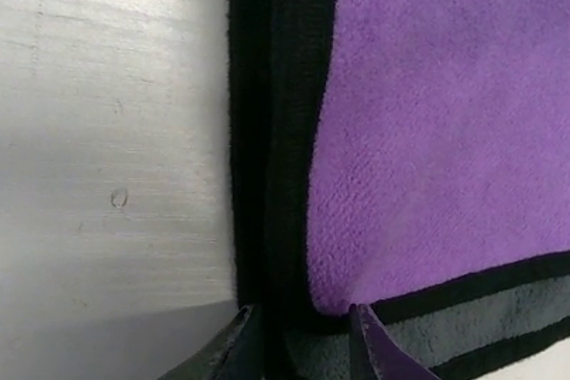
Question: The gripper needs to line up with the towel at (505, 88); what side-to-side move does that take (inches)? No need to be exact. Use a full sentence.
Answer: To line the gripper up with the towel at (505, 88), it needs to move 2 in to the right.

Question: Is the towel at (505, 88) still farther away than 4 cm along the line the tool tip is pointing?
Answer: yes

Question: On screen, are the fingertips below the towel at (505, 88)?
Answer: Yes.

